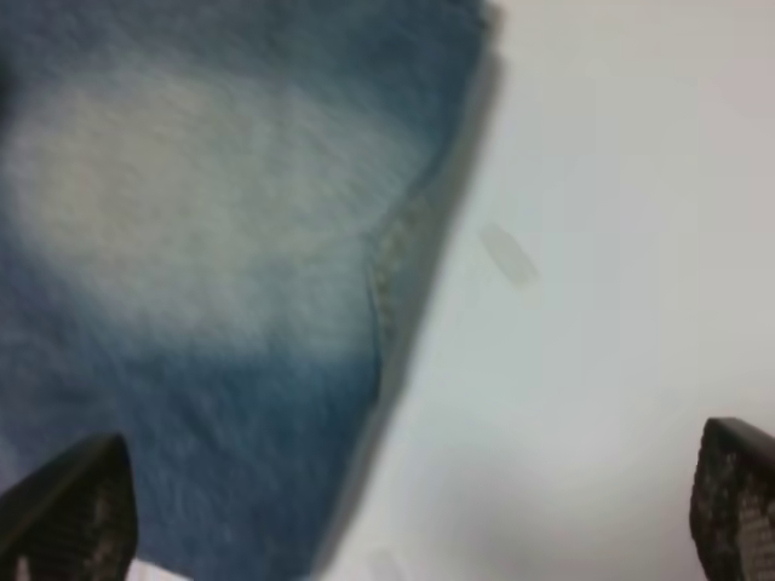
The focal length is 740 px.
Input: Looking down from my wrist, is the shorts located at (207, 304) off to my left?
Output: Yes.
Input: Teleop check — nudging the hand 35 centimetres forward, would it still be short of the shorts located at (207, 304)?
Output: No.
